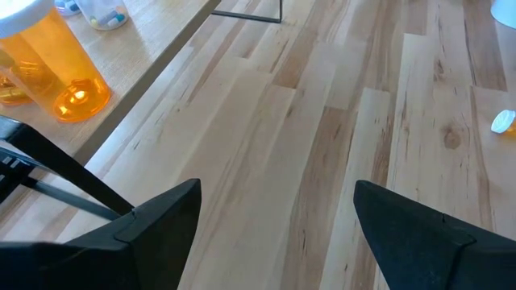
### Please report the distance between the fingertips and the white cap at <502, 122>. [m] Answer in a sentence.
The gap between the jaw tips and the white cap at <502, 122> is about 0.335 meters.

